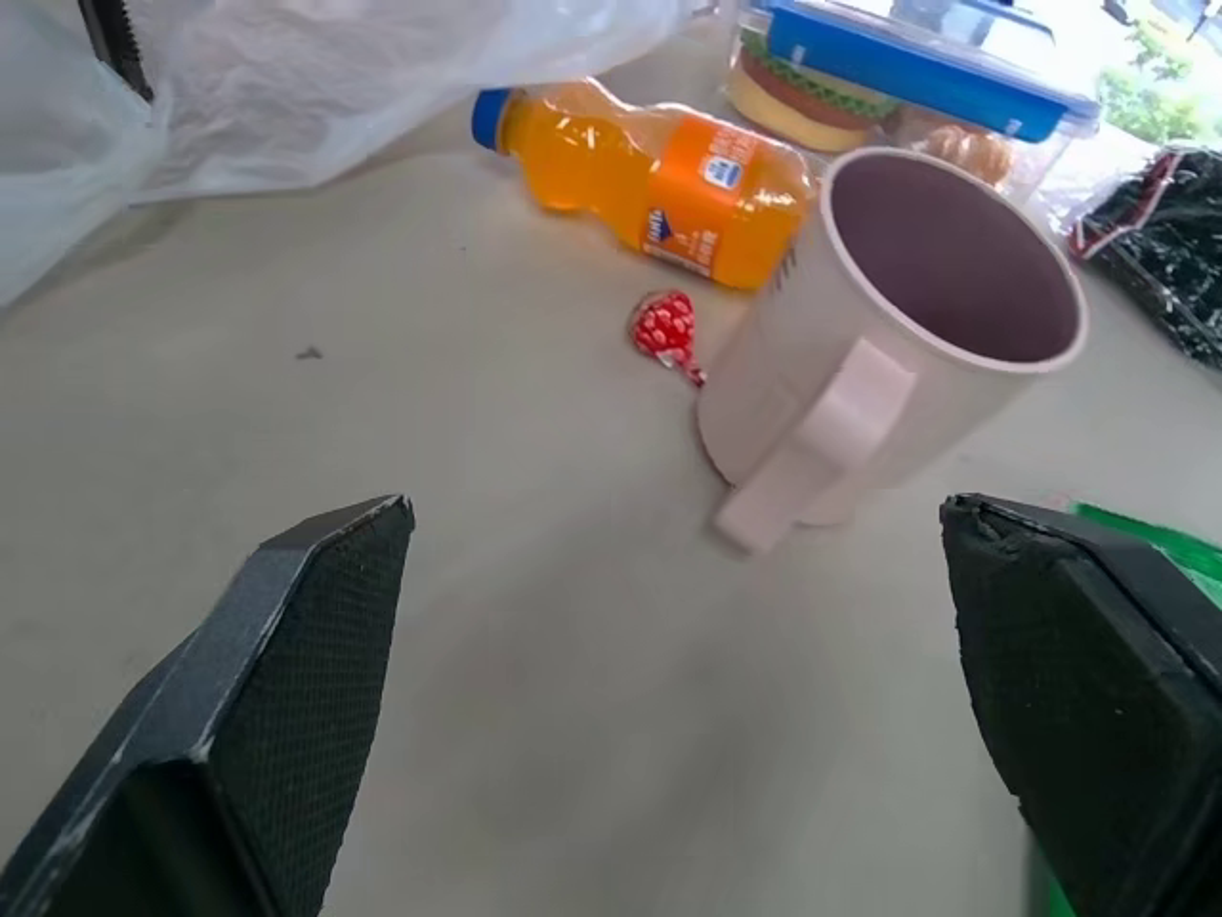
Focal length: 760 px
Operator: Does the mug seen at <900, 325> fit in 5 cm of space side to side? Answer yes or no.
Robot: no
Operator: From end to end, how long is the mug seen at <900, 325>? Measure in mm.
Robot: 118
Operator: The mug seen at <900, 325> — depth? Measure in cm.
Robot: 18.0
